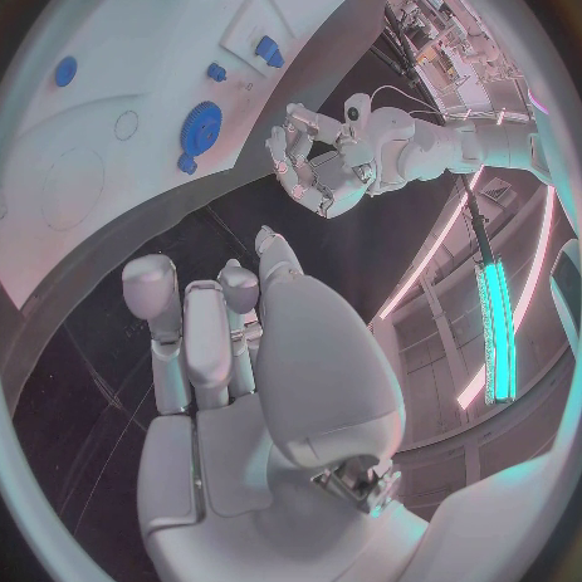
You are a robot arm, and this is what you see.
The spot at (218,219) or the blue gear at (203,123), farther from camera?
The spot at (218,219).

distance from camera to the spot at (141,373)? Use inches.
18.5 in.

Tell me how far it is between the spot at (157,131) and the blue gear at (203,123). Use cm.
5.6 cm.

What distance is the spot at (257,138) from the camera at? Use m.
0.325 m.

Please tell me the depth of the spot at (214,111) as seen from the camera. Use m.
0.146 m.

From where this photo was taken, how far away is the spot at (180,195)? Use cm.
22.6 cm.

